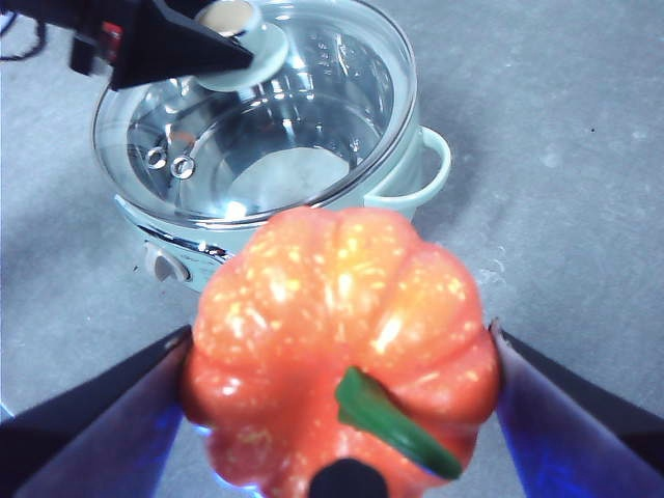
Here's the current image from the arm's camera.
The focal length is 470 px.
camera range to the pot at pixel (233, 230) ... 29.3 cm
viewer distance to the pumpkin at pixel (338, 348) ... 9.3 cm
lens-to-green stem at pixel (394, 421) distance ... 8.3 cm
